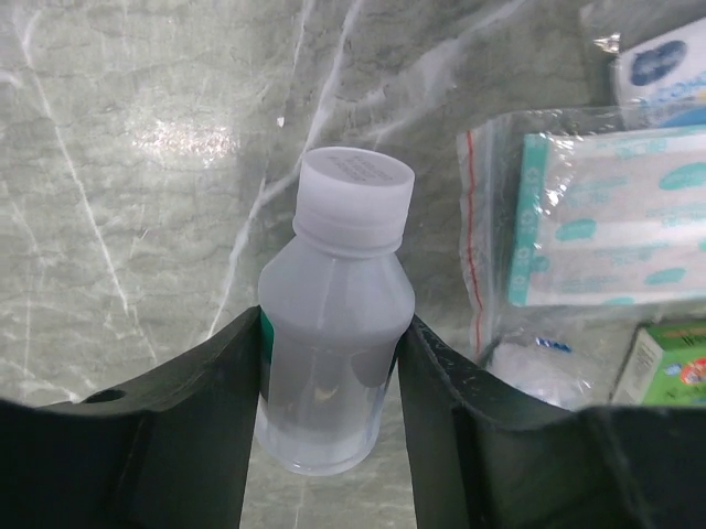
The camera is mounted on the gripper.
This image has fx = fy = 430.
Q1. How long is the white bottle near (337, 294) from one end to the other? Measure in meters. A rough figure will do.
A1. ~0.10 meters.

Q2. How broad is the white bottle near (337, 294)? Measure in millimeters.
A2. ~41 millimeters.

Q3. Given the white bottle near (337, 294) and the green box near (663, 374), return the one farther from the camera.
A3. The green box.

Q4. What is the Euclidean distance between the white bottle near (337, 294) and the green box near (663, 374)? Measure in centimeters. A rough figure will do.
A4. ~15 centimeters.

